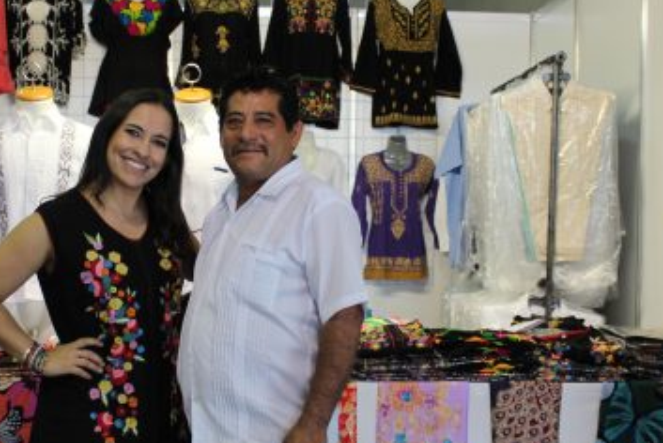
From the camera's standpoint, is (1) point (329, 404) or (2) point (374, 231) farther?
(2) point (374, 231)

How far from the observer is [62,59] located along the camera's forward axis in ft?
14.5

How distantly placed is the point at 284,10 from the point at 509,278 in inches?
55.0

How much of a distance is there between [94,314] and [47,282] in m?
0.13

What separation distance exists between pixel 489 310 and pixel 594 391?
1211mm

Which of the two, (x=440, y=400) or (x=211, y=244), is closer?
(x=211, y=244)

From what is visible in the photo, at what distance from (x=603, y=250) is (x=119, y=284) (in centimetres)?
261

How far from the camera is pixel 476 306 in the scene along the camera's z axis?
4.31 m

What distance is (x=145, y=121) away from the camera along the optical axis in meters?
2.21

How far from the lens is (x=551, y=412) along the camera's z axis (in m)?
3.05

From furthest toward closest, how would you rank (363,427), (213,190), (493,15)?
(493,15) > (213,190) > (363,427)

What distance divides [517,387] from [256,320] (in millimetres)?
1213

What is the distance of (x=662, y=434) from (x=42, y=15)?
111 inches

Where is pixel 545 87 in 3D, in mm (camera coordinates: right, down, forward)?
(807, -507, 4262)

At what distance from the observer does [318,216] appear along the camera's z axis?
2.05 meters

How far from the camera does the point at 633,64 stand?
438 cm

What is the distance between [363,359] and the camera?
312 cm

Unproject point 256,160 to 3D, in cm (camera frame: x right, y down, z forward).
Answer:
(-14, -12, 212)

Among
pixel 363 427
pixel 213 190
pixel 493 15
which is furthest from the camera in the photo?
pixel 493 15

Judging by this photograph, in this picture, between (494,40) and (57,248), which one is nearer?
(57,248)

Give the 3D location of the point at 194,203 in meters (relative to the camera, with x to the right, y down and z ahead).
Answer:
(-0.50, -0.07, 4.05)

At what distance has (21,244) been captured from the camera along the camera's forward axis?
2.16 meters

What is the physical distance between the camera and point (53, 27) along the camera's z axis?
440 cm
